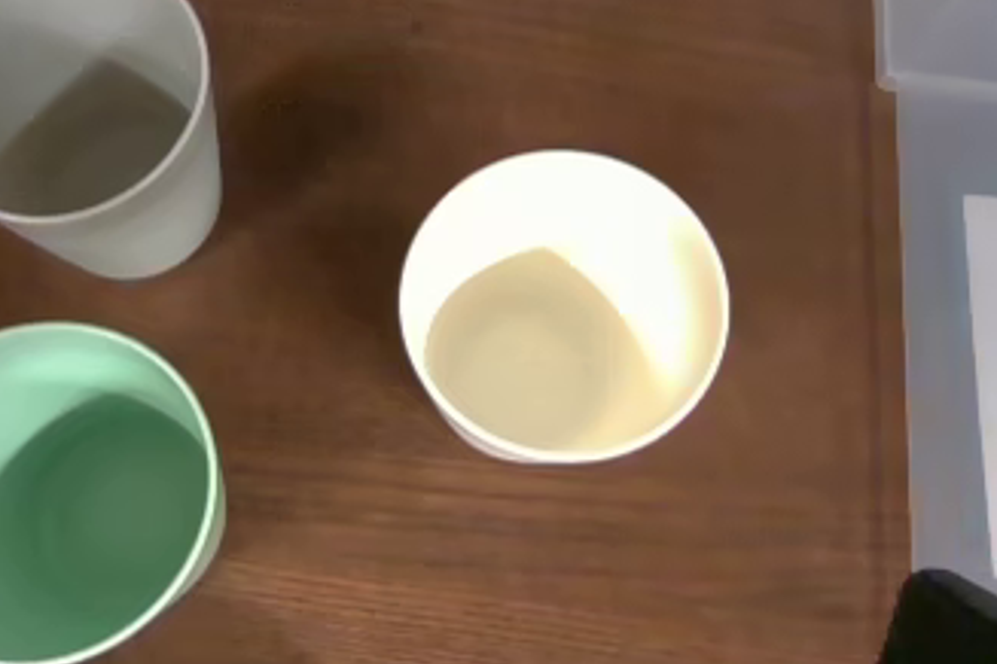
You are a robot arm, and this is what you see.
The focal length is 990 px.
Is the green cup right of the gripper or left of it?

left

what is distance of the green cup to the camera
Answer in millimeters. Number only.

290

